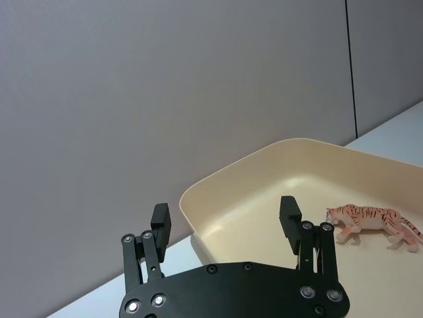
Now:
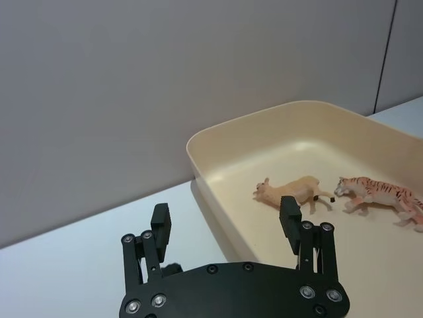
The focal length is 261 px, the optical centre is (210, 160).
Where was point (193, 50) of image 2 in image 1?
[172, 117]
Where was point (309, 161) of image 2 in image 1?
[299, 196]
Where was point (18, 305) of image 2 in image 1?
out of view
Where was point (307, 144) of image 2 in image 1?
[295, 180]
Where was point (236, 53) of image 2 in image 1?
[212, 112]
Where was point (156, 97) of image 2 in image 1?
[146, 163]
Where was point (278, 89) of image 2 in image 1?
[257, 135]
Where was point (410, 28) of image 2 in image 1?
[366, 61]
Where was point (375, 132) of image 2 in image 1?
[352, 161]
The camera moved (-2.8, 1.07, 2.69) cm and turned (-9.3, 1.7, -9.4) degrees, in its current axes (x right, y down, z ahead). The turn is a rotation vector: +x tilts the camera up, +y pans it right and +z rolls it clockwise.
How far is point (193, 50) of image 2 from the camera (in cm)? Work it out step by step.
Same point in image 1: (172, 117)
Lens distortion: small
Corrected for the turn = (172, 117) rotated by (9.3, -1.7, 9.4) degrees = (174, 65)
Parallax in x = 174 - 193 = -19 px
Pixels from centre = 174 - 210 = -36 px
Depth = (focal length · move right - pixels from centre · move ahead) / parallax = (261 · (-2.8) - (-36) · 2.69) / (-19) = (-730.8 - (-96.84)) / (-19) = -633.96 / (-19) = 33.4 cm
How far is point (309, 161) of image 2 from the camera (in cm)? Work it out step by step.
Same point in image 1: (299, 196)
Lens distortion: small
Corrected for the turn = (299, 196) rotated by (9.3, -1.7, 9.4) degrees = (286, 167)
Parallax in x = 286 - 309 = -23 px
Pixels from centre = 286 - 210 = 76 px
Depth = (focal length · move right - pixels from centre · move ahead) / parallax = (261 · (-2.8) - 76 · 2.69) / (-23) = (-730.8 - 204.44) / (-23) = -935.24 / (-23) = 40.7 cm
